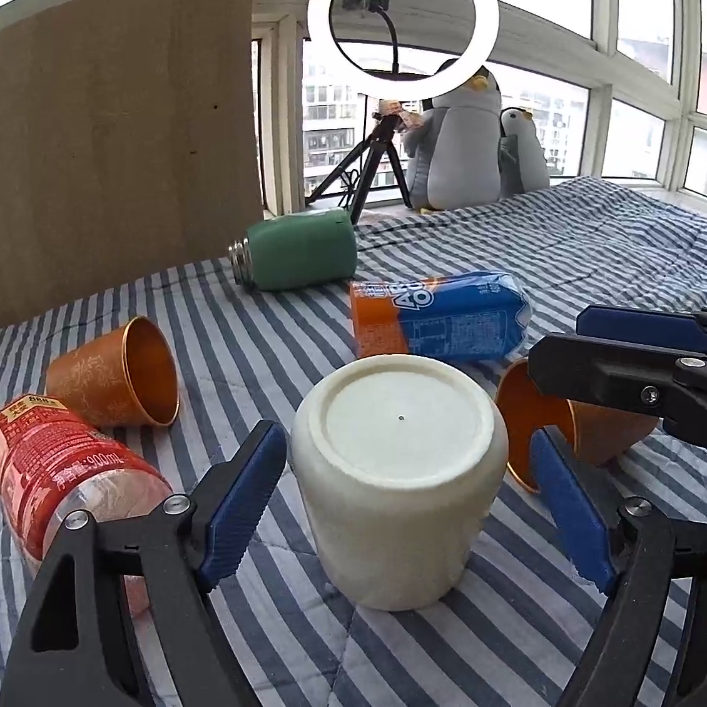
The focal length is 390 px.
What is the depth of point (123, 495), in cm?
10.6
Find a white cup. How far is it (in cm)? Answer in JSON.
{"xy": [398, 440], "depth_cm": 10.8}
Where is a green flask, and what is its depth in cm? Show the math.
Position in the image: (311, 248)
Edge pixels: (286, 215), (300, 287)
Apparent span = sqrt((300 - 286)^2 + (287 - 215)^2) = 73 px
True span ≈ 7.3 cm
Distance = focal length * true span / apparent span = 390 * 7.3 / 73 = 39.0 cm
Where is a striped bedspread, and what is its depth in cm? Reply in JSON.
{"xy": [508, 637], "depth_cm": 12.0}
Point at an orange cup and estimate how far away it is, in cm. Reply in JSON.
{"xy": [119, 378], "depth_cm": 17.2}
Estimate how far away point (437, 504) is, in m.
0.093
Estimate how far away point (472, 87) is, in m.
0.565
